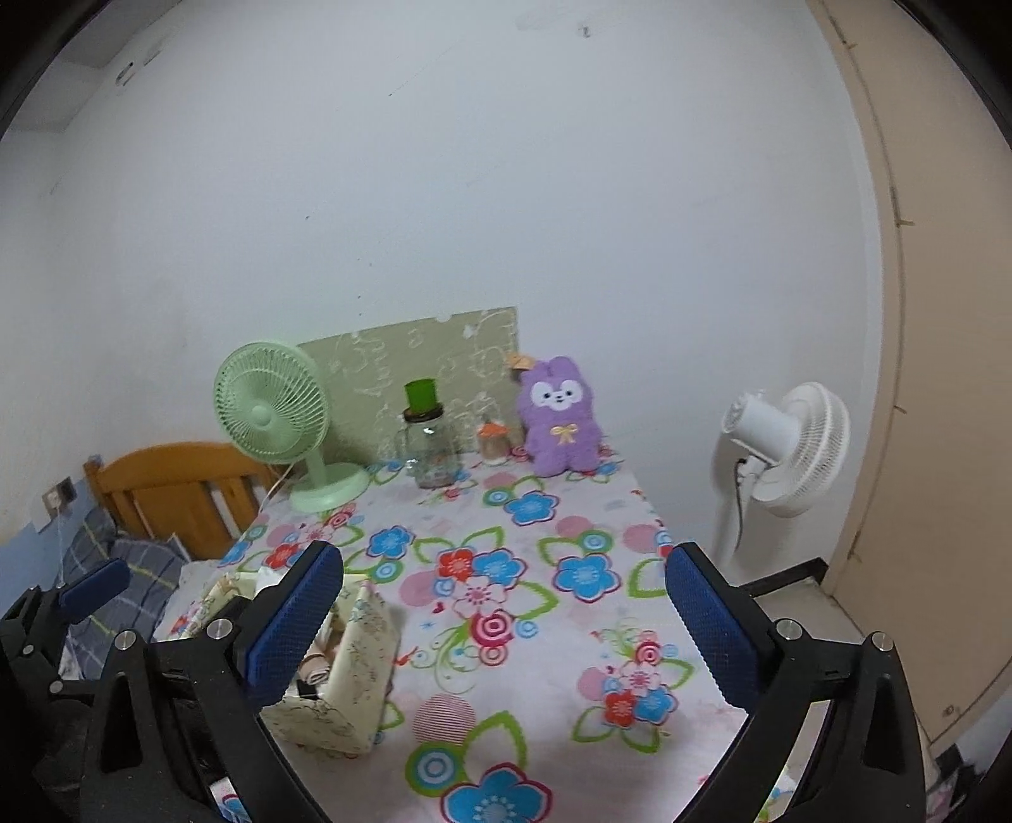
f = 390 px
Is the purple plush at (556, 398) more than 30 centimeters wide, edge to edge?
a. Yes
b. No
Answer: b. No
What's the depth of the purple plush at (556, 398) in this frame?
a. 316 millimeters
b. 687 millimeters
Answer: b. 687 millimeters
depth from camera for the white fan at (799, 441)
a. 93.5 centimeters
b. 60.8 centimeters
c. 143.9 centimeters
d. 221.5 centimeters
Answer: b. 60.8 centimeters
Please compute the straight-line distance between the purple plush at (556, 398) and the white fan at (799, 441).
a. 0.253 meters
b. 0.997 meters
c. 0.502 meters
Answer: c. 0.502 meters
